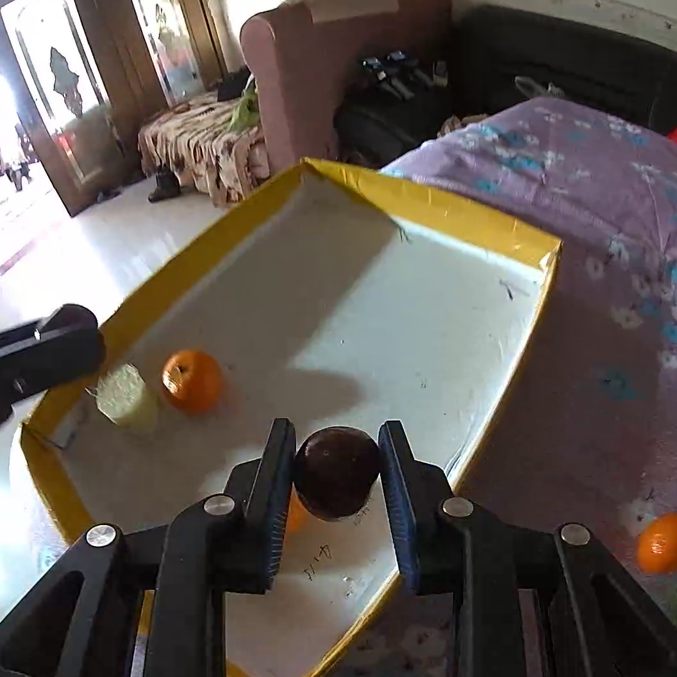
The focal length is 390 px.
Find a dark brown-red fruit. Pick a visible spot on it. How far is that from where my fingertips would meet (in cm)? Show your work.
Where the fingertips would meet: pixel (336, 437), depth ≈ 12.9 cm
Dark brown-red fruit: pixel (337, 472), depth ≈ 9.8 cm
Ahead = object depth - fingertip depth = 9.8 - 12.9 = -3.1 cm
Right of the fingertips ≈ 0.0 cm
Down from the fingertips ≈ 0.1 cm
Distance = √(ahead² + right² + down²) = √((-3.1)² + 0.0² + 0.1²) = 3.1 cm
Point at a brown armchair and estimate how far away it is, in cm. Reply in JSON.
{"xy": [313, 60], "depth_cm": 105.7}
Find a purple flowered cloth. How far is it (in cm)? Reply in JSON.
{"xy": [660, 284], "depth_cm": 22.7}
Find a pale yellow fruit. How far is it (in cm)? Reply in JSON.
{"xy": [125, 398], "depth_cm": 19.8}
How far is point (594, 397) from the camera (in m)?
0.19
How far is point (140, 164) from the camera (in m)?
2.61
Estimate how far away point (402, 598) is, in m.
0.14
